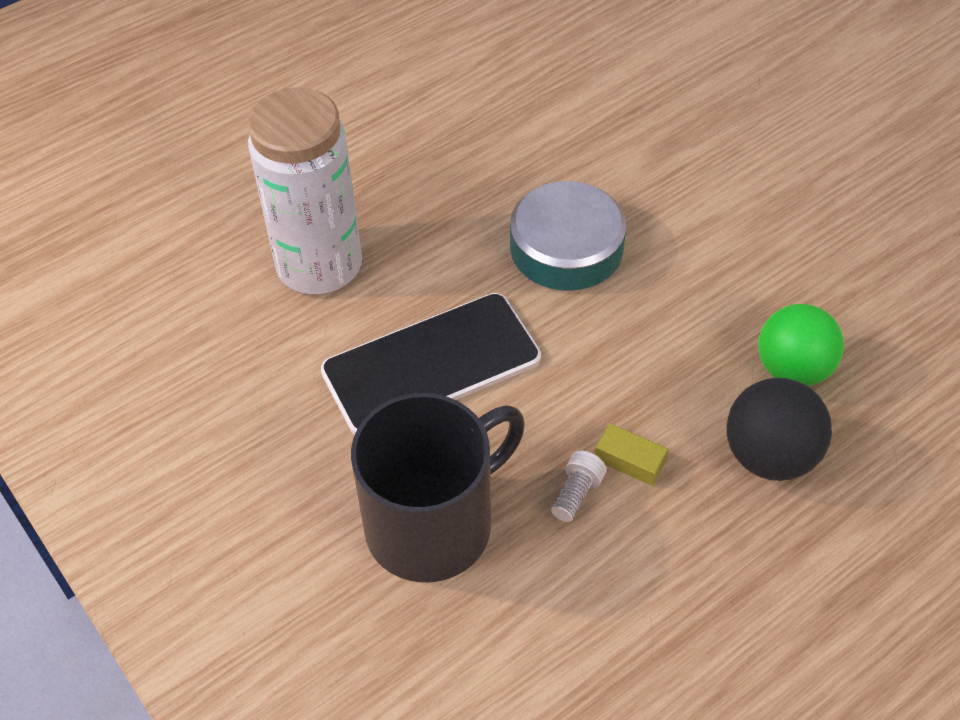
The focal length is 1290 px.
### how far between the phone at pixel x=433, y=358 and the ball at pixel x=801, y=344
(a) 16.0 in (b) 6.1 in (c) 26.0 in (d) 9.9 in
(d)

### Please compute the straight-line distance between the jar at pixel x=305, y=189 and the surface at x=358, y=463.
(a) 14.1 in (b) 7.7 in
(b)

### What's the distance to the surface at x=618, y=103 from the camera position?
(a) 41.9 in (b) 65.1 in (c) 26.9 in
(a)

### The ball at pixel x=801, y=344 — depth?
(a) 33.6 in (b) 11.9 in (c) 56.6 in (d) 20.0 in
(a)

### Could you estimate how far the jar at pixel x=305, y=189 is from the camera?
(a) 33.6 in (b) 19.4 in
(a)

### What's the camera's distance to the phone at pixel x=433, y=358?
(a) 35.6 in (b) 9.6 in (c) 18.5 in
(a)

